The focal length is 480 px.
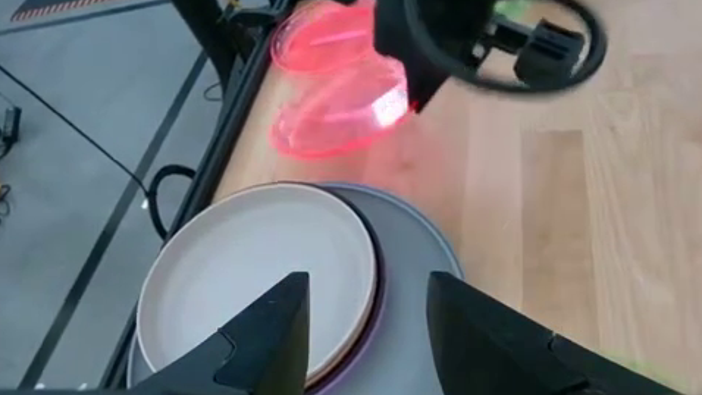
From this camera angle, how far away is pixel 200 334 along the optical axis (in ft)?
1.176

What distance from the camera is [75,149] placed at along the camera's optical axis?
2.280m

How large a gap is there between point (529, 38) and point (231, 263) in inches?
10.83

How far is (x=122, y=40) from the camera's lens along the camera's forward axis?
9.261ft

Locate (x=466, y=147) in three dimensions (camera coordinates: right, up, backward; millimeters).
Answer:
(104, 45, -438)

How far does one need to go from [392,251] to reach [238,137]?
253 millimetres

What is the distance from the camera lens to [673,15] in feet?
1.523

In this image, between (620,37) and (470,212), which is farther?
(620,37)

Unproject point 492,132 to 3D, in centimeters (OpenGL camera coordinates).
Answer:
(12.8, 5.8, -43.9)

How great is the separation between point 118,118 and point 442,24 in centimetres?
241.7

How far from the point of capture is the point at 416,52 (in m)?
0.281

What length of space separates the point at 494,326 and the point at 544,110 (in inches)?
15.86

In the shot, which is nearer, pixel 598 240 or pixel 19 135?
pixel 598 240

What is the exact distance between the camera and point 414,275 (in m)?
0.361

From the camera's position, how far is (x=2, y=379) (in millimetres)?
1561

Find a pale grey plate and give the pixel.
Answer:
(259,287)

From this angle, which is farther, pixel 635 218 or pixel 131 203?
pixel 131 203

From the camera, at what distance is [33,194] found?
84.74 inches
